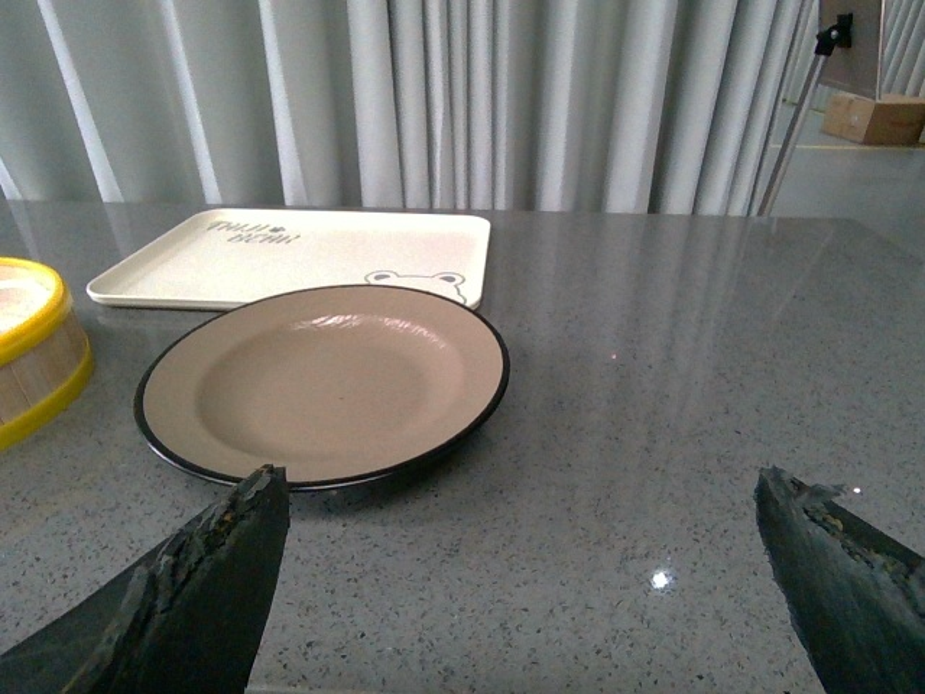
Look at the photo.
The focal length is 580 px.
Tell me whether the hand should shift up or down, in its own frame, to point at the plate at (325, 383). For pointing at the plate at (325, 383), the required vertical shift in the gripper's own frame is down.
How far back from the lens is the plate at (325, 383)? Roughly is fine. The plate at (325, 383) lies at roughly 38 centimeters from the camera.
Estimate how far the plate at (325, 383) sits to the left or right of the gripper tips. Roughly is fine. The side-to-side move that centers the gripper on the plate at (325, 383) is 10 centimeters to the left.
